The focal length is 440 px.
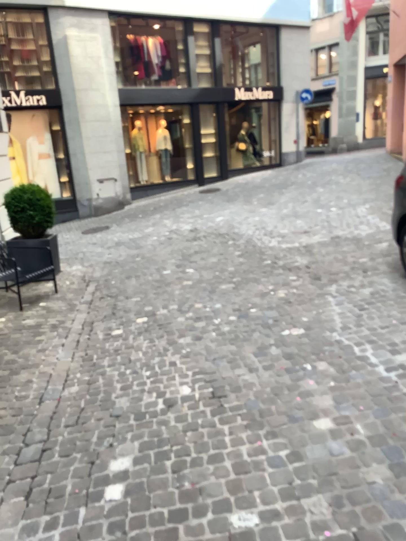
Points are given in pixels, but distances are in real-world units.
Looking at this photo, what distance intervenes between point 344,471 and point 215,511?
2.01 ft

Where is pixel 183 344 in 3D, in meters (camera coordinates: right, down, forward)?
(-0.15, 0.66, 3.65)

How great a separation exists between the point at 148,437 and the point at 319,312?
2035 mm

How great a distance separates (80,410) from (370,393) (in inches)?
71.2

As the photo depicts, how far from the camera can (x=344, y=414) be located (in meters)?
2.41

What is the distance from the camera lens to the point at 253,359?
3223 mm

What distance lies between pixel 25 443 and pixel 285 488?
154 centimetres

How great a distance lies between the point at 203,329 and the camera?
390 cm

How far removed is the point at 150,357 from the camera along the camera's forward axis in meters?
3.51

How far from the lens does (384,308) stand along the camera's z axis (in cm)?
377

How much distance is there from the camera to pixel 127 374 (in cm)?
328

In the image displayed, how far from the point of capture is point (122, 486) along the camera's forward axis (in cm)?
212

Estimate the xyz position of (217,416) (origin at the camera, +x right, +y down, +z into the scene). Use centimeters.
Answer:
(9, 89, 258)

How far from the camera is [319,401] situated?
2.57 m

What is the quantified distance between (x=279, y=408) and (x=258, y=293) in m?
2.13

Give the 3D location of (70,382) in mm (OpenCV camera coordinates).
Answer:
(-980, 875, 3277)

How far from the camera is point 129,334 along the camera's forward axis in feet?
13.4

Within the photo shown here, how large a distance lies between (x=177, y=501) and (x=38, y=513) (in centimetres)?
65
